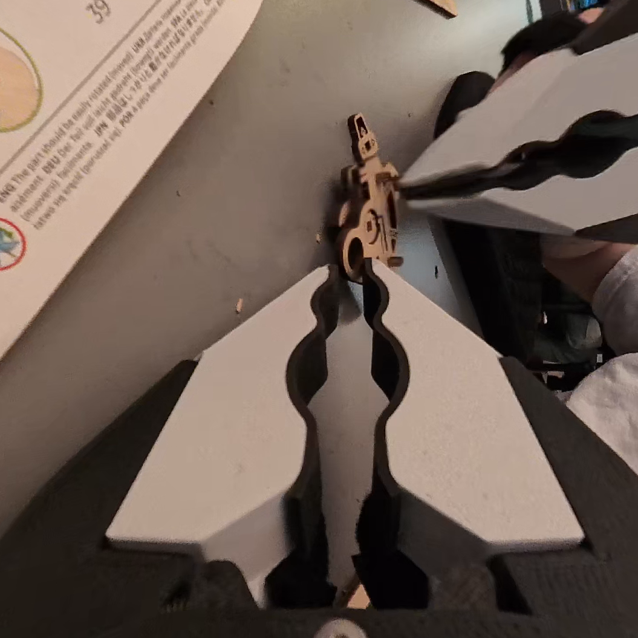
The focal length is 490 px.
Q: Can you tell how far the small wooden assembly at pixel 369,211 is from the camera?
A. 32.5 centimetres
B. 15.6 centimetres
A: B
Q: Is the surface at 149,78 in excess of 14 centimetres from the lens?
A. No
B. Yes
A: A
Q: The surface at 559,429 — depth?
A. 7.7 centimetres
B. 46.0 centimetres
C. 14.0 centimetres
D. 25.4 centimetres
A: A
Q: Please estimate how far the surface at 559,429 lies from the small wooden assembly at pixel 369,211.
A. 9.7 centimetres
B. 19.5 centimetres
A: A
